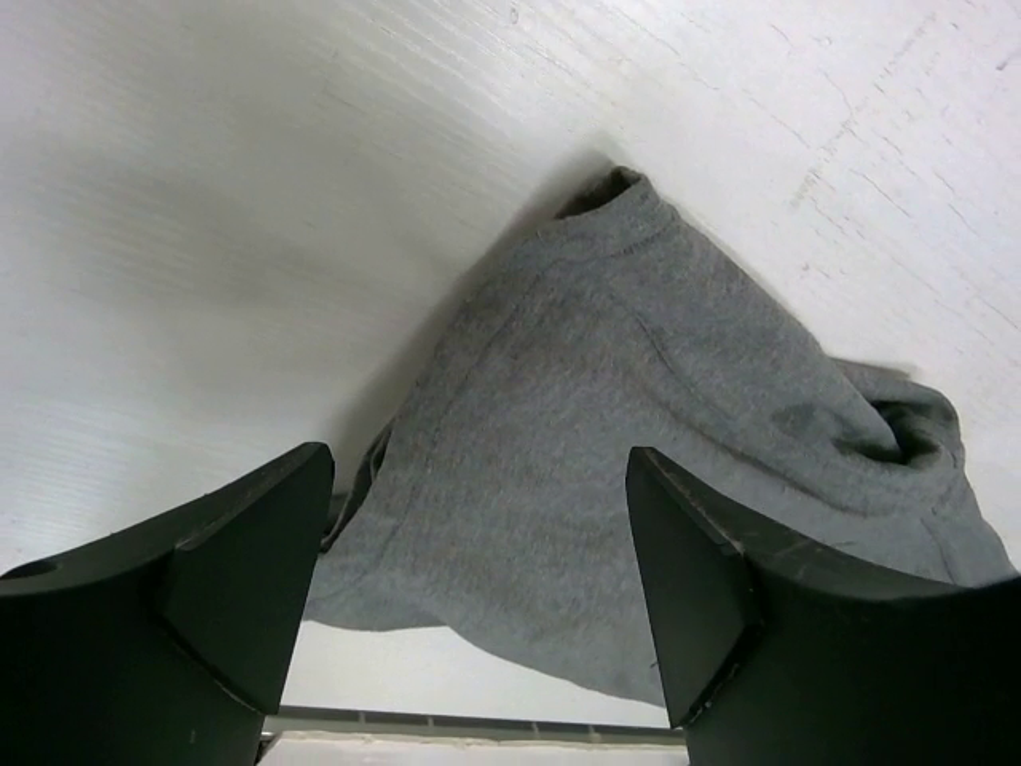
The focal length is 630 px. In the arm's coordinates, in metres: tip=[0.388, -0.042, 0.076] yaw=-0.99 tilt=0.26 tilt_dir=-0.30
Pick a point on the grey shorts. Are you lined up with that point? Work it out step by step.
Grey shorts: pixel (638, 431)
Where the gripper would land: (439, 305)
Error right in the picture: about 0.071 m
Error up in the picture: about -0.058 m
Picture right, in the arm's axes = (cos(yaw), sin(yaw)) = (cos(-0.99), sin(-0.99)) = (0.549, -0.836)
Picture up, in the arm's axes = (-sin(yaw), cos(yaw)) = (0.836, 0.549)
Move = error right * picture right + error up * picture up = 0.071 * (0.549, -0.836) + (-0.058) * (0.836, 0.549) = (-0.010, -0.091) m
Target = tip + move = (0.388, -0.042) + (-0.010, -0.091) = (0.378, -0.133) m
Length of the move = sqrt((-0.010)^2 + (-0.091)^2) = 0.092 m
Lined up (within 0.02 m)? 0.092 >= 0.02, so no
